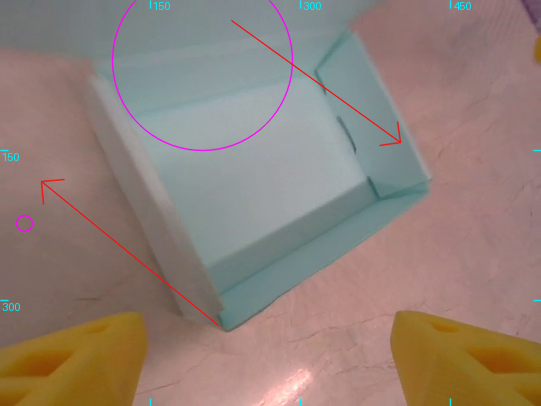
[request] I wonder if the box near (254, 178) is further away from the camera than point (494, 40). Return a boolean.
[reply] false
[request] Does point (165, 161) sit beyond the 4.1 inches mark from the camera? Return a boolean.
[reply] true
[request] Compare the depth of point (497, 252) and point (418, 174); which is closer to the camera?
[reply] point (418, 174)
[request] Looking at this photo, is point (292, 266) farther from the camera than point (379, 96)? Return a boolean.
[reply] false
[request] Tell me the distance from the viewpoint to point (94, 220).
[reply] around 5.8 inches
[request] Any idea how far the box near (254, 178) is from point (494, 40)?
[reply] around 14.2 inches
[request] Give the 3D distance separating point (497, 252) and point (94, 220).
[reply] around 11.7 inches
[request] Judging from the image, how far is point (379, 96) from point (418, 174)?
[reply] around 2.1 inches
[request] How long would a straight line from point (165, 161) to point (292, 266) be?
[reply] around 3.3 inches
